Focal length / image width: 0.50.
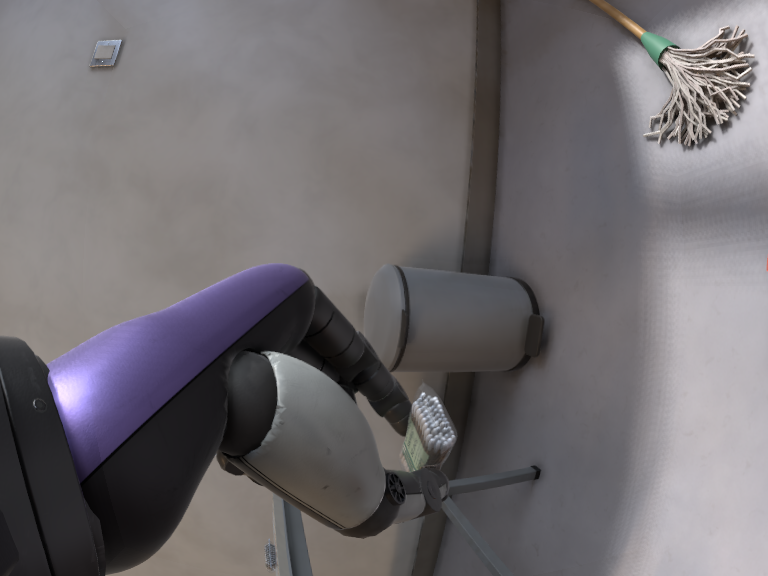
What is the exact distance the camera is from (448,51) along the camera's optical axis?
1015 mm

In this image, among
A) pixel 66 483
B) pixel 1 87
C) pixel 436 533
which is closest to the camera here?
pixel 66 483

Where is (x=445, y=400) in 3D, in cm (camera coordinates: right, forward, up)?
(18.4, 110.6, -33.7)

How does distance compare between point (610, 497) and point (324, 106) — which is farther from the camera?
point (324, 106)

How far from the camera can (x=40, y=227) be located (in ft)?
2.415

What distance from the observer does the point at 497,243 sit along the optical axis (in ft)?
3.505

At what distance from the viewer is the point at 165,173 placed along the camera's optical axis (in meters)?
0.836

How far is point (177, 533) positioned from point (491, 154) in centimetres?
153.7

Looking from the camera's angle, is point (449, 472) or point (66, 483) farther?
point (449, 472)

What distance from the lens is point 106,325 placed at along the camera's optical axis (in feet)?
2.700

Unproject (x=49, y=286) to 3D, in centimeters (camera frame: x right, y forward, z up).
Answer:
(-90.6, 76.0, 0.4)

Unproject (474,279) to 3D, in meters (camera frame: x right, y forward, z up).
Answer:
(0.210, 0.873, 0.020)

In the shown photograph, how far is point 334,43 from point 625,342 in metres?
1.030

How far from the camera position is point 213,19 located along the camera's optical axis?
0.813 metres

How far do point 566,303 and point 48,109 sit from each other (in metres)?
1.451

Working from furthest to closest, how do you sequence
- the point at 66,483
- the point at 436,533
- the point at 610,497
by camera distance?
the point at 436,533 → the point at 610,497 → the point at 66,483

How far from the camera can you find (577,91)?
740 mm

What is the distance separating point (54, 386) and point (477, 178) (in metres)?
1.114

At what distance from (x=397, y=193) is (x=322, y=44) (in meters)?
0.483

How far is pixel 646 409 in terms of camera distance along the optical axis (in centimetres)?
54.0

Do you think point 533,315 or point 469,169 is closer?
point 533,315

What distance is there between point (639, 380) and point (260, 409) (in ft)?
2.237

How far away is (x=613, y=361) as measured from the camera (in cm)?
63.3
